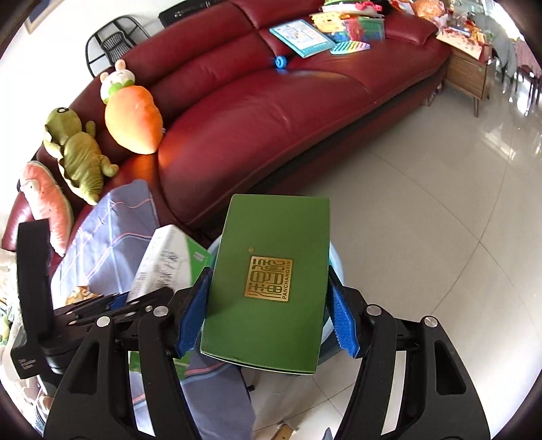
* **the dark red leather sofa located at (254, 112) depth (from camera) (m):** 0.538
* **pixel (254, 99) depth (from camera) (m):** 0.570
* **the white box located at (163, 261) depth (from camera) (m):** 0.191
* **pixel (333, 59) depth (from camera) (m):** 0.659
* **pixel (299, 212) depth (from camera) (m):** 0.117
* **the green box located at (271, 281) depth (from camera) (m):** 0.103
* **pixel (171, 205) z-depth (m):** 0.508
